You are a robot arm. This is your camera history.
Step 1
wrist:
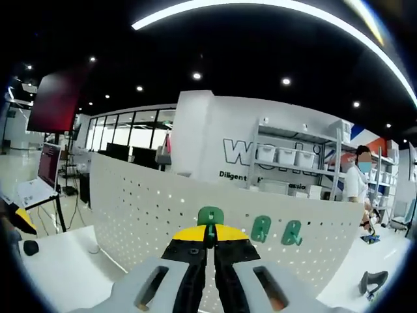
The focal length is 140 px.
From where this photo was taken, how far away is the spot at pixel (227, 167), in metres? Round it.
2.6 m

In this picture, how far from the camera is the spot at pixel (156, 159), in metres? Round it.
2.5 m

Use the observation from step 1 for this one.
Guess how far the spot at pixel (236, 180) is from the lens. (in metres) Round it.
2.6 m

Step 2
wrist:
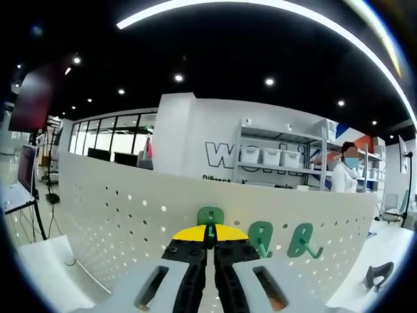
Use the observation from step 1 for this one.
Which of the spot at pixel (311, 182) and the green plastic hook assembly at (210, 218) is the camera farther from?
the spot at pixel (311, 182)

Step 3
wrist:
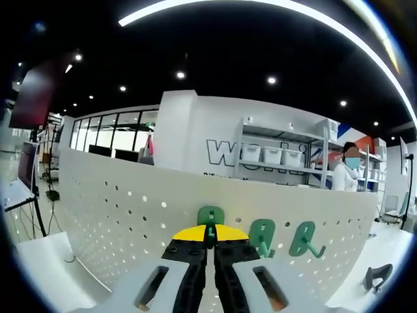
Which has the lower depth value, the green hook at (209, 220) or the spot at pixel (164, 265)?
the spot at pixel (164, 265)

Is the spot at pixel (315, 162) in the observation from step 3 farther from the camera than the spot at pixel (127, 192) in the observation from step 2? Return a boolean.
true

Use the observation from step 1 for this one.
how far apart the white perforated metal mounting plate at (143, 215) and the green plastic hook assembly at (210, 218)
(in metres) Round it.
0.2 m

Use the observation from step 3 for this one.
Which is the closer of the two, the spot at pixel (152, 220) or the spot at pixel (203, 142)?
the spot at pixel (152, 220)

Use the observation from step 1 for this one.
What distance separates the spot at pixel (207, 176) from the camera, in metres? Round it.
2.7 m

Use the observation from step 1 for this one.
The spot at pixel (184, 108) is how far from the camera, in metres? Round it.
2.7 m

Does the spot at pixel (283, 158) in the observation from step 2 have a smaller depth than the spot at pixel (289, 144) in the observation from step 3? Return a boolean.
true

